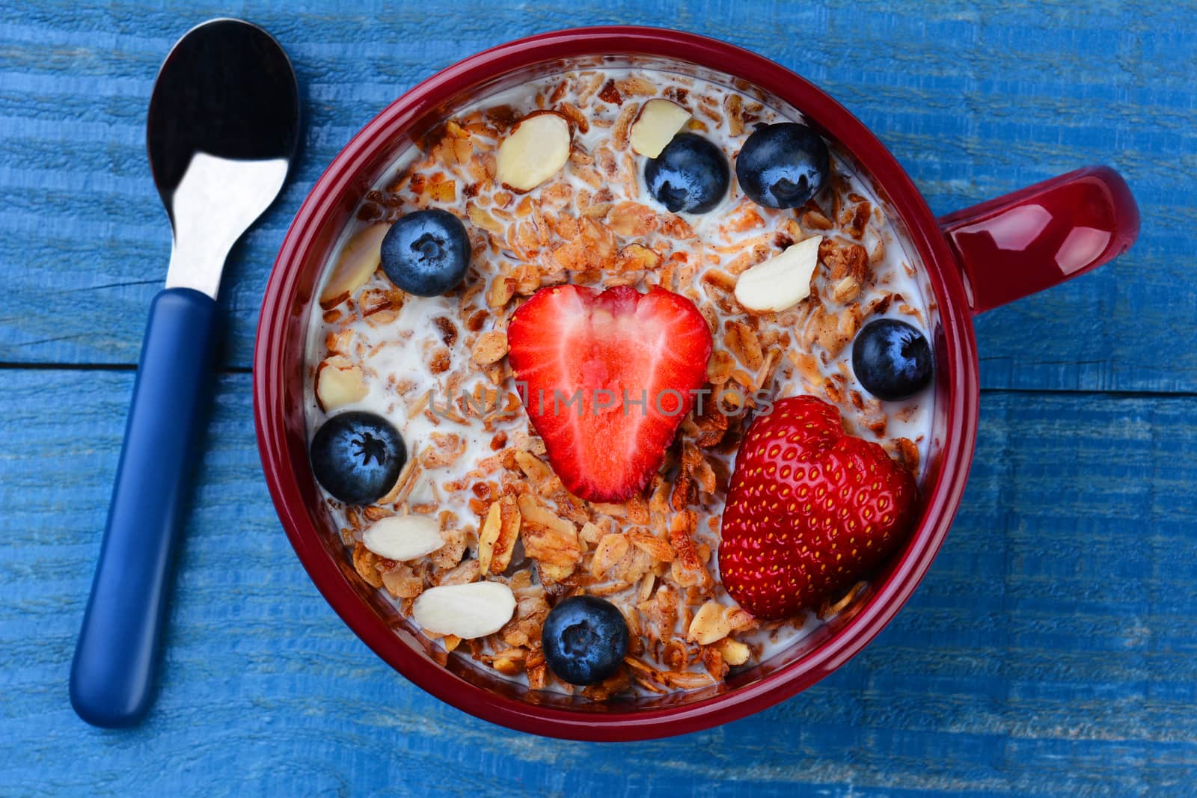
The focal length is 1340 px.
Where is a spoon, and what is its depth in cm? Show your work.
Position in the image: (161, 431)
Opposite edges: (105, 723), (243, 24)
Size in pixels = √((243 − 105)² + (723 − 24)²) = 712 px
Physical size ≈ 14.0 cm
Depth = focal length × physical size / size in pixels = 1340 × 14.0 / 712 = 26.3 cm
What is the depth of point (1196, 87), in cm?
27.3
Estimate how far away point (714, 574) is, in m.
0.242
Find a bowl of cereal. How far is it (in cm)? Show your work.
Position in the image: (631, 379)
Opposite edges: (272, 493), (1134, 218)
Size in pixels = √((1134 − 272)² + (493 − 218)²) = 905 px
Physical size ≈ 16.2 cm
Depth = focal length × physical size / size in pixels = 1340 × 16.2 / 905 = 24.0 cm
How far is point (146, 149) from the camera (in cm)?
27.0
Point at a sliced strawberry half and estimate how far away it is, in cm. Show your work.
Position in the image: (608, 381)
Opposite edges: (604, 500), (610, 289)
Size in pixels = √((610 − 604)² + (500 − 289)²) = 211 px
Physical size ≈ 3.7 cm
Depth = focal length × physical size / size in pixels = 1340 × 3.7 / 211 = 23.5 cm
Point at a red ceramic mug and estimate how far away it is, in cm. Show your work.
Position in the image: (954, 295)
Opposite edges: (272, 487), (1134, 223)
Size in pixels = √((1134 − 272)² + (487 − 223)²) = 902 px
Physical size ≈ 15.5 cm
Depth = focal length × physical size / size in pixels = 1340 × 15.5 / 902 = 23.0 cm
